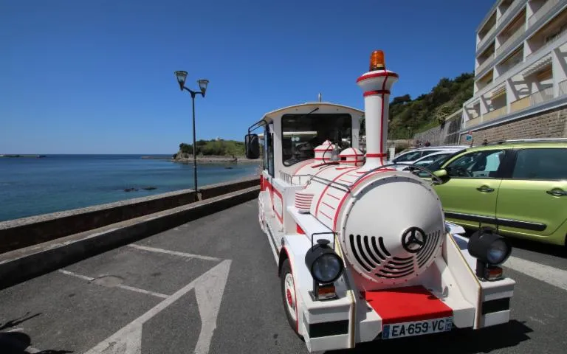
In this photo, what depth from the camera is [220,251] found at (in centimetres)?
537

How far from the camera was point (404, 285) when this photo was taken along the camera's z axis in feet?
9.20

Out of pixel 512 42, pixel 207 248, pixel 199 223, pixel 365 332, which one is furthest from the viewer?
pixel 512 42

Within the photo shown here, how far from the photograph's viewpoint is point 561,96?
1406 centimetres

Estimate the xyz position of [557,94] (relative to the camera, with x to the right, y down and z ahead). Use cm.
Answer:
(1472, -442, 1524)

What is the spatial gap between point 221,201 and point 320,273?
7313mm

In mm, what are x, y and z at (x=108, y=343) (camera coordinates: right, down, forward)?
(-1690, 1605, 2736)

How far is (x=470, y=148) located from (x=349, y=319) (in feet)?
15.7

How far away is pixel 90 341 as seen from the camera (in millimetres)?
2766

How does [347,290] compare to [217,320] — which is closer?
[347,290]

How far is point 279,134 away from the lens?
5.12m

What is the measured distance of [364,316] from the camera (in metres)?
2.29

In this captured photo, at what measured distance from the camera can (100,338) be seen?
9.22 feet

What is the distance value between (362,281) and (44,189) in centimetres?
4405

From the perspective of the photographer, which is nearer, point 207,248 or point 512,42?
point 207,248

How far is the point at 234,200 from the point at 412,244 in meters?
7.96

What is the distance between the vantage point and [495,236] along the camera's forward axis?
2.45 m

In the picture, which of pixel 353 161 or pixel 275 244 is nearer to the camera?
pixel 353 161

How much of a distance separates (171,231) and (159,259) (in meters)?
1.86

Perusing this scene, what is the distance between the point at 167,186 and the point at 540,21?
4162 centimetres

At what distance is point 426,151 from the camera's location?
43.5 ft

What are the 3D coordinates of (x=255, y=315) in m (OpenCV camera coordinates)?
(-0.31, 1.56, 3.20)

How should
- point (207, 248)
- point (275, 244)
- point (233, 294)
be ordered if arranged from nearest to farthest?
point (233, 294) < point (275, 244) < point (207, 248)
